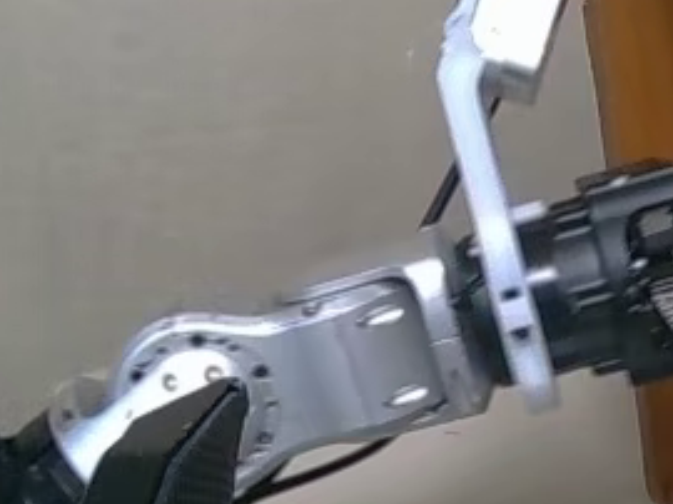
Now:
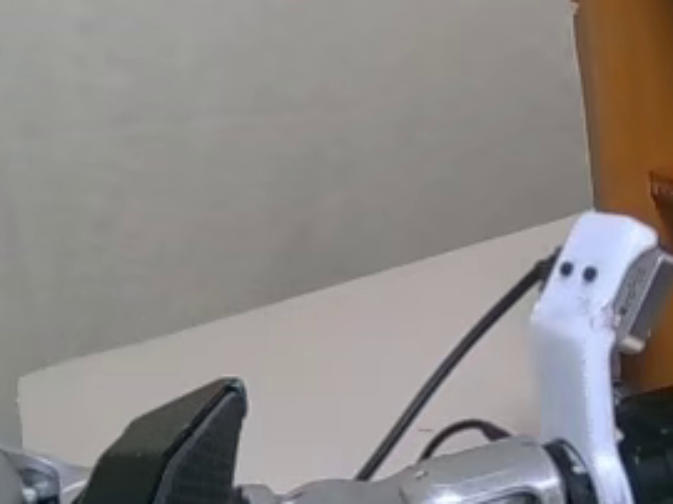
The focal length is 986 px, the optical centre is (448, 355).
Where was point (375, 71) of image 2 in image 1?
[408, 76]
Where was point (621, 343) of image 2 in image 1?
moved
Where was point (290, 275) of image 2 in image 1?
hidden
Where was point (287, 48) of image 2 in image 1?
[321, 56]
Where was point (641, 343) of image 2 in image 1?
moved
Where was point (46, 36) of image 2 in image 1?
[83, 50]
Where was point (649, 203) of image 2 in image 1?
hidden
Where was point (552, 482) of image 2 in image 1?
moved
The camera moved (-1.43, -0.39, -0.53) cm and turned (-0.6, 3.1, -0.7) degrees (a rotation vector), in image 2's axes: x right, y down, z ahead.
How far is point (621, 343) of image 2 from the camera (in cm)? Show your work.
Match in image 1: it moved, so can't triangulate
Estimated depth ~ 34.3 cm
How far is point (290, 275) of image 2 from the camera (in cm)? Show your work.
Match in image 1: hidden, so can't triangulate
Estimated depth ~ 88.5 cm
